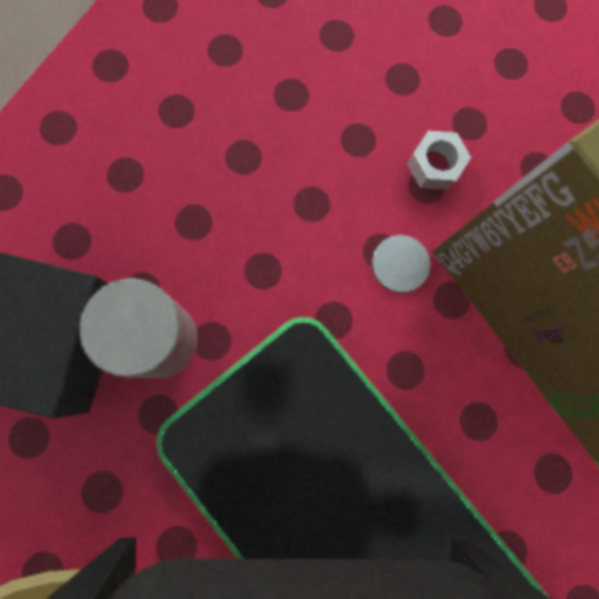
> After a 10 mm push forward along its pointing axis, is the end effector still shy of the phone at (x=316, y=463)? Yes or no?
yes
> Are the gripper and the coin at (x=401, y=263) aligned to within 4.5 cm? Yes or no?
no
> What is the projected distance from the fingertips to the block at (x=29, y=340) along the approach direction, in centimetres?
Still 1.2 cm.
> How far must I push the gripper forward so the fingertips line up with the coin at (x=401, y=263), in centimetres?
I'd say 5.2 cm.
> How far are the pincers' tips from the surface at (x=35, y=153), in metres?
Something like 0.174 m.
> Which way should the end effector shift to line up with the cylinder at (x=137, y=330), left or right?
Left, as far as I can tell.
